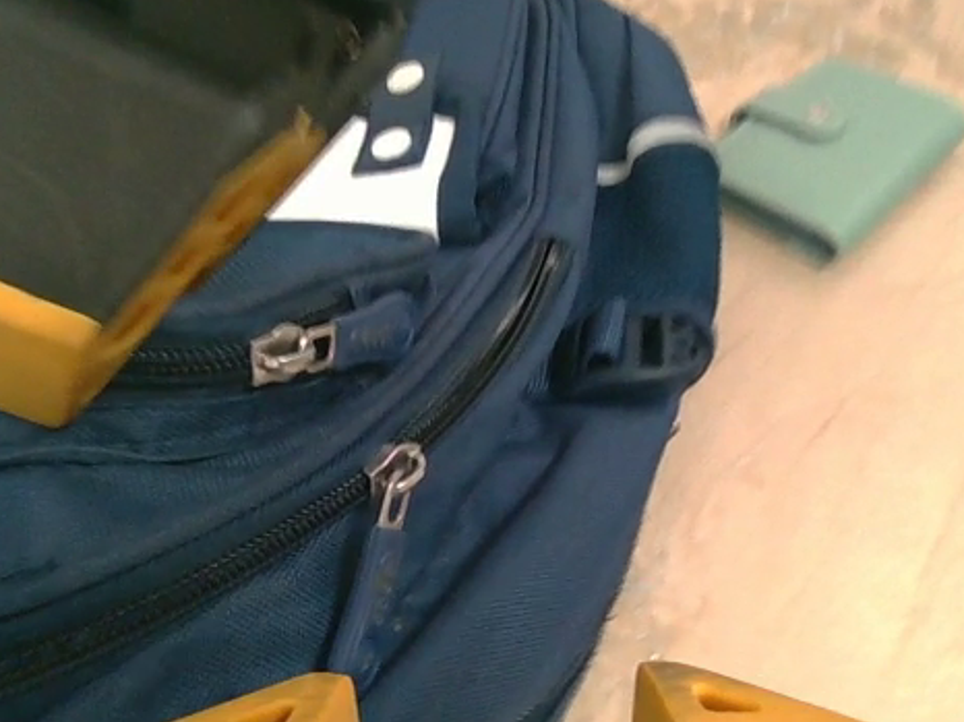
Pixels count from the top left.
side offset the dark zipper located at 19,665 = 7.2 cm left
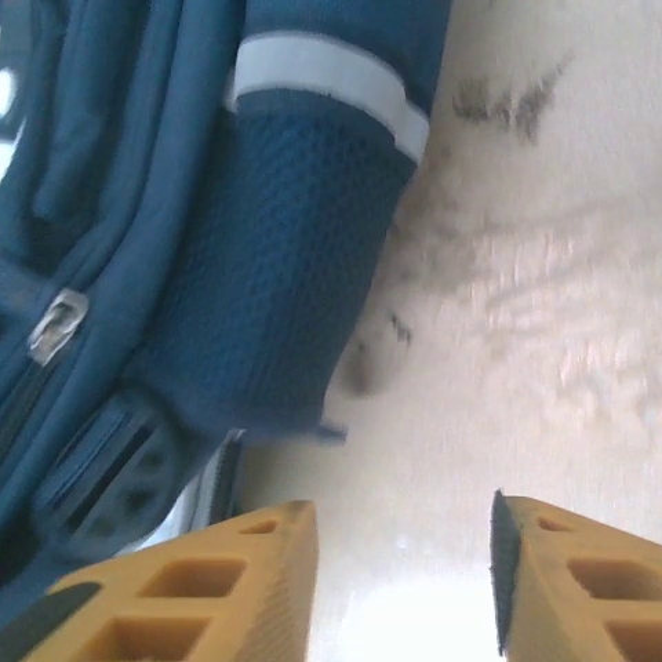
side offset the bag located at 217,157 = 4.7 cm left
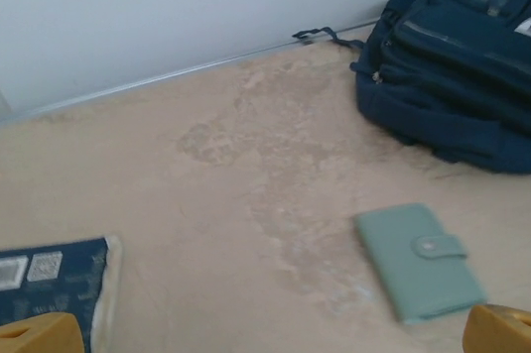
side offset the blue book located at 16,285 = 21.7 cm left
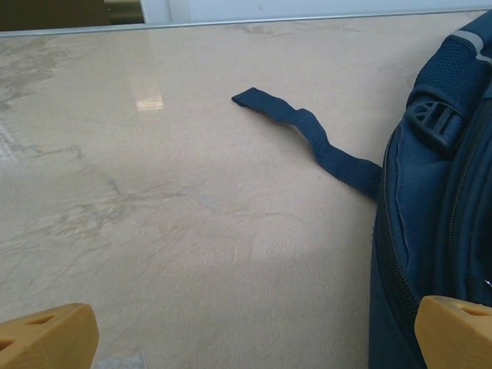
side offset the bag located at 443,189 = 10.3 cm right
